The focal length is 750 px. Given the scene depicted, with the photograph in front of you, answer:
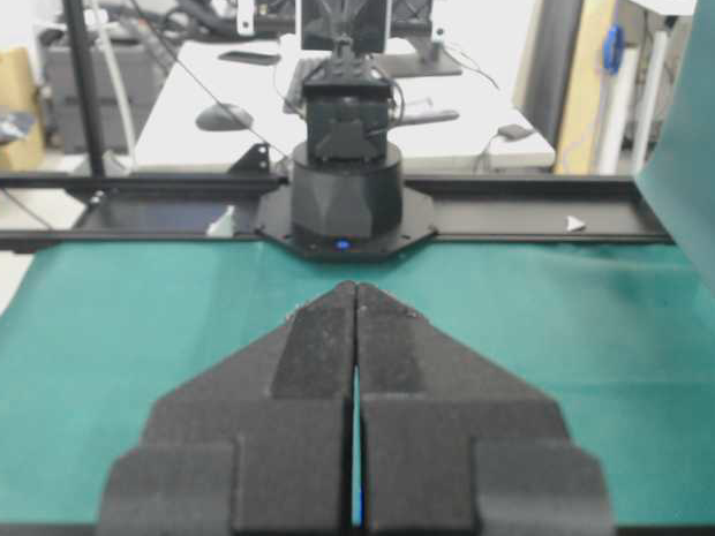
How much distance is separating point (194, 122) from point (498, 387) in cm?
117.9

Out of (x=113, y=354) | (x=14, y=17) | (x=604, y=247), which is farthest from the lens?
(x=14, y=17)

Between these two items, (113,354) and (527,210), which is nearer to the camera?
(113,354)

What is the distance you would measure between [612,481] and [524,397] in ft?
1.555

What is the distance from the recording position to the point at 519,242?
2.730 ft

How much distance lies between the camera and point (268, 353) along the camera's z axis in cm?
11.1

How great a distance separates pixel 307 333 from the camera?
0.391ft

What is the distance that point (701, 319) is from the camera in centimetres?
70.1

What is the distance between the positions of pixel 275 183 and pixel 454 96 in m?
0.602

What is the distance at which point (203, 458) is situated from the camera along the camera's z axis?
7.9 centimetres

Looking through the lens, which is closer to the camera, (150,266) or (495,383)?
(495,383)

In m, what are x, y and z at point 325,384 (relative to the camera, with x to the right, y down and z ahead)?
(-0.004, 0.016, 0.102)

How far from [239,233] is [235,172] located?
0.554 ft

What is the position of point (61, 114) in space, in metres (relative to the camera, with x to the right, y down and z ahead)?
(-1.332, -0.691, 3.383)

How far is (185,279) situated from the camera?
74.9 centimetres

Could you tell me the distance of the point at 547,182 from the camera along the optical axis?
95.4 centimetres

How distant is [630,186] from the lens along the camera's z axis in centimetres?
95.9

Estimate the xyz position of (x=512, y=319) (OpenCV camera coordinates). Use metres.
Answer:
(0.144, 0.048, 0.695)

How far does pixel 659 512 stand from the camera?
49.4cm

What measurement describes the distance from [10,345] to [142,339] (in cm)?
11.2

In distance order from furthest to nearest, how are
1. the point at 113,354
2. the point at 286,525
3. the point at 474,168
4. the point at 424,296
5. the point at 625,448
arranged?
the point at 474,168
the point at 424,296
the point at 113,354
the point at 625,448
the point at 286,525

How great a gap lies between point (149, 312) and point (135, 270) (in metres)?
0.086

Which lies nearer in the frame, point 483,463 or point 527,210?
point 483,463
